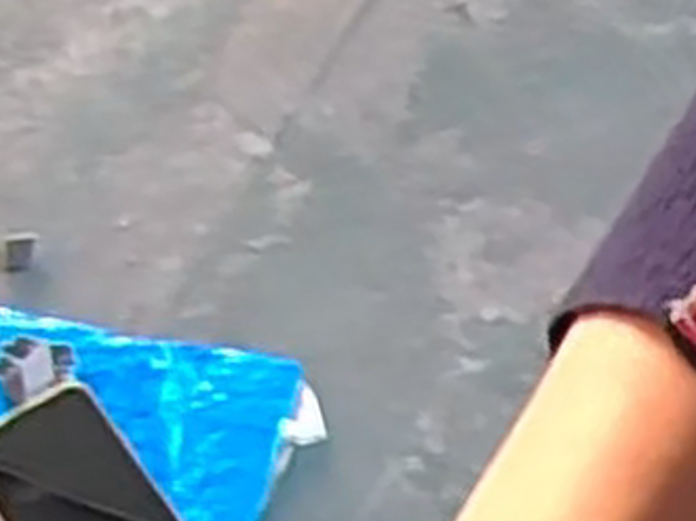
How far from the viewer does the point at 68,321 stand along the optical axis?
90.5 centimetres

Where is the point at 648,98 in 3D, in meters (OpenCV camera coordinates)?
(0.181, -0.098, 0.985)

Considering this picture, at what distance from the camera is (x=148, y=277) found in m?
0.92

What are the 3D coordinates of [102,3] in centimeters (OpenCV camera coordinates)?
(-15.6, -16.4, 105.8)

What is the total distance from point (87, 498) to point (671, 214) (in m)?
0.58

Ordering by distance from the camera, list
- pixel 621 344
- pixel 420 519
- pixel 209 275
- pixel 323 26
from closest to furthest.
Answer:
pixel 621 344 < pixel 420 519 < pixel 209 275 < pixel 323 26

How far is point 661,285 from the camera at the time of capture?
0.27 metres

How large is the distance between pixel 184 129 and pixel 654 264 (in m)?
0.73

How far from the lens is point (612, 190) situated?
0.95 metres

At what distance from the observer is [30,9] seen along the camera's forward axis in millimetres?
1066

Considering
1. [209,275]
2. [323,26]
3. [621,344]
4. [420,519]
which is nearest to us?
[621,344]

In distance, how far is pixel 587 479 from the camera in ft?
0.81

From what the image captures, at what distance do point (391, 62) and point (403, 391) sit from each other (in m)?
0.24

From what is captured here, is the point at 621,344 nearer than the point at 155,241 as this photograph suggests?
Yes

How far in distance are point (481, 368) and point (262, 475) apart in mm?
131

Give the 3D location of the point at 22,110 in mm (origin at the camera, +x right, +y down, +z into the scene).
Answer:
(-197, -91, 1012)

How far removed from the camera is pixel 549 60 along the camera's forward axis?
1016mm

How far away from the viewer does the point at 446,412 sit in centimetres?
86.0

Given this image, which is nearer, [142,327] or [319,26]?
[142,327]

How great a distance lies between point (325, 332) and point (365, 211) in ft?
0.29

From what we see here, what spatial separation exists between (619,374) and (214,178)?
719 mm

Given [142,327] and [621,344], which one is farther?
[142,327]

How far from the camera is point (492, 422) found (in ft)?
2.81
